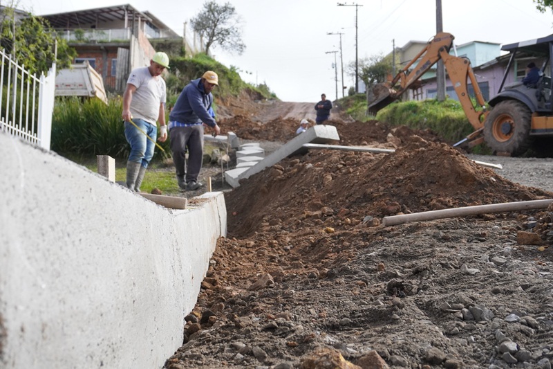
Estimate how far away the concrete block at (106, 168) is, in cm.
310.9
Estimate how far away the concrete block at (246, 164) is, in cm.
925.0
